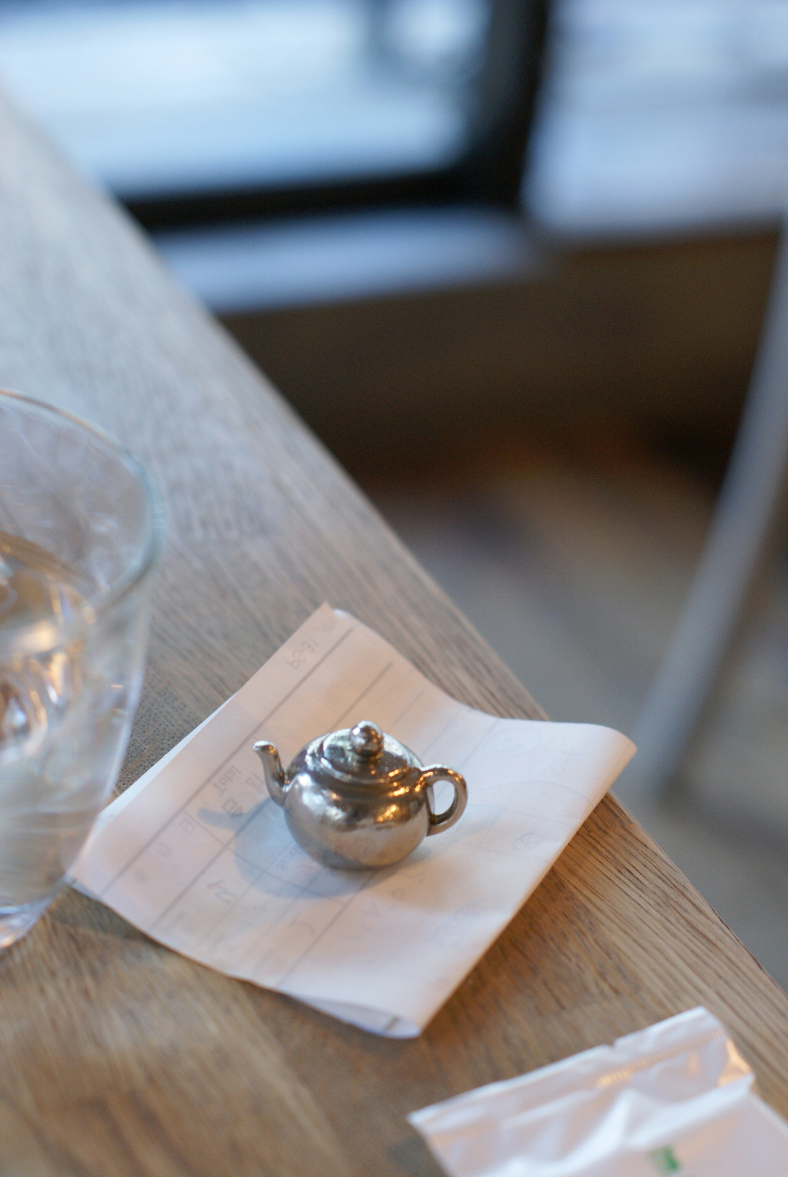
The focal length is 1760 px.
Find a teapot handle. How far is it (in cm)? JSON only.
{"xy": [456, 802], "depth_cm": 32.4}
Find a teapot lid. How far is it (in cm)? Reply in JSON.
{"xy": [365, 755], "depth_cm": 32.2}
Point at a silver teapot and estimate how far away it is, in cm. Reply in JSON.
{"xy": [358, 796], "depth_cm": 31.8}
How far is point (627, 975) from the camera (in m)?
0.32
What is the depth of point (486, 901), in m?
0.32
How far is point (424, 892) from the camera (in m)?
0.32
